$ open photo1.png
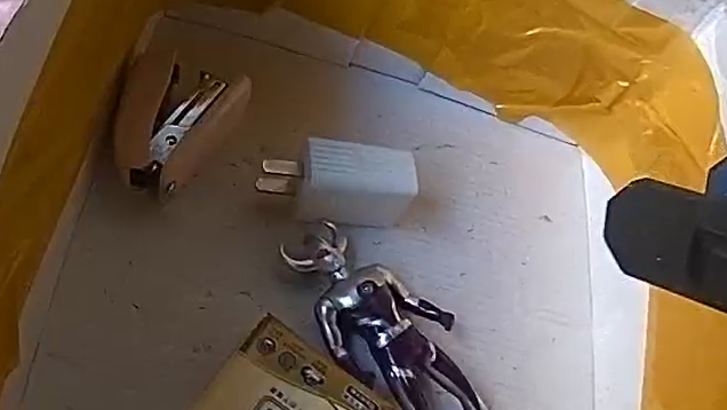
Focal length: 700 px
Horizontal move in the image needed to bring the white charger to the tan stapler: left.
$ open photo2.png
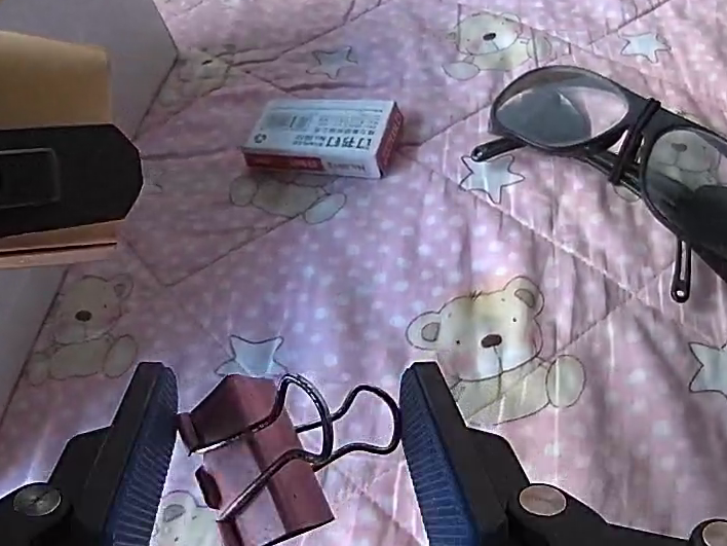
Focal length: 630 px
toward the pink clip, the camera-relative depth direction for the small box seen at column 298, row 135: closer
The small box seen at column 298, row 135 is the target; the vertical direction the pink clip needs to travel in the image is up.
